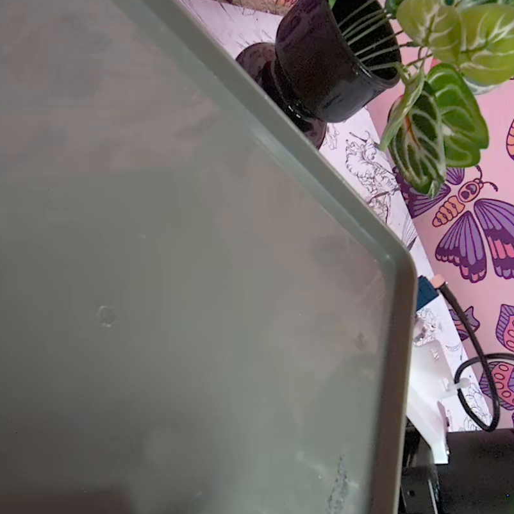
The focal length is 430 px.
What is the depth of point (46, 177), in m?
0.11
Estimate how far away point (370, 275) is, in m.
0.19
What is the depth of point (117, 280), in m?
0.11
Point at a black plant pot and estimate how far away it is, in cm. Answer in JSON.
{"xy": [311, 73], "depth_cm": 32.1}
